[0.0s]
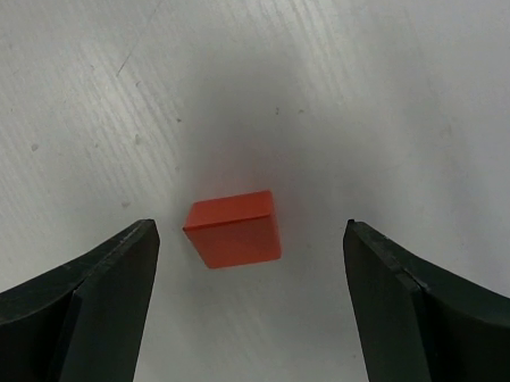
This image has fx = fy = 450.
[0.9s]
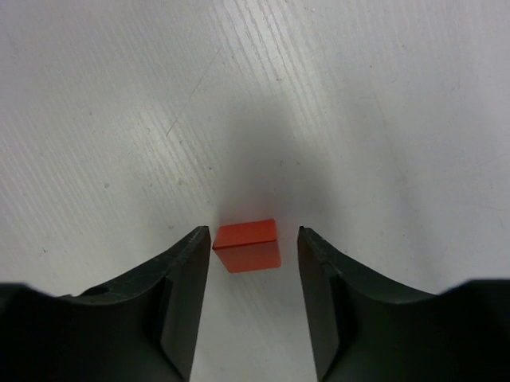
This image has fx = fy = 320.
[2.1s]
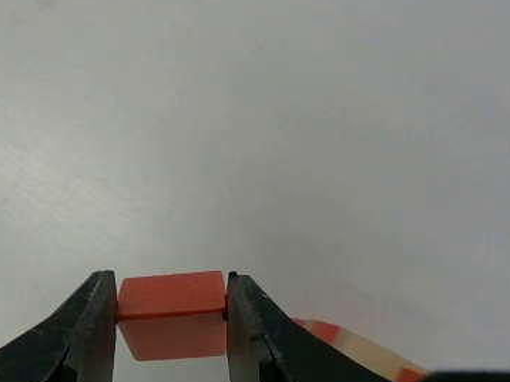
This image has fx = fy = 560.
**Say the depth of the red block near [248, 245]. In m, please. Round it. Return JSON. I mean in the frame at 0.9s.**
{"answer_m": 0.15}

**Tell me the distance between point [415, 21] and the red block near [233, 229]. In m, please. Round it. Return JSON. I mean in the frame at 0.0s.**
{"answer_m": 0.09}

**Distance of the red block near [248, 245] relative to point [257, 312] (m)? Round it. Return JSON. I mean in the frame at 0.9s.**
{"answer_m": 0.05}

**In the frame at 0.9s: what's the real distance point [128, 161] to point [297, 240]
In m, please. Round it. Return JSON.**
{"answer_m": 0.10}

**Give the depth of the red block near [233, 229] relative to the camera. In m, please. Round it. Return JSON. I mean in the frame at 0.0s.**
{"answer_m": 0.15}

